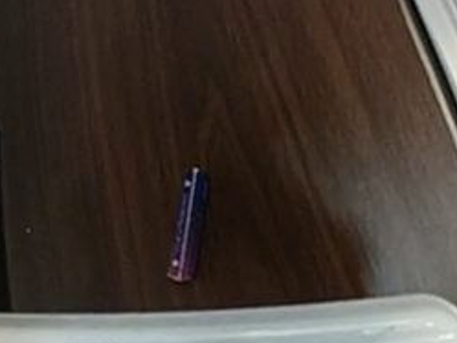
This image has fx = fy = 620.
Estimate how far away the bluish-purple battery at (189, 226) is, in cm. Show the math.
Real size ~ 4.4 cm
Edge pixels: (180, 282), (200, 170)
Size in pixels = sqrt((200 - 180)**2 + (282 - 170)**2) = 114 px
Distance from the camera = focal length * real size / size in pixels = 620 * 4.4 / 114 = 23.9 cm
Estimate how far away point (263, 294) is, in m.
0.22
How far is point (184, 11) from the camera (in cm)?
27.2
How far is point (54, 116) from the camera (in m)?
0.28
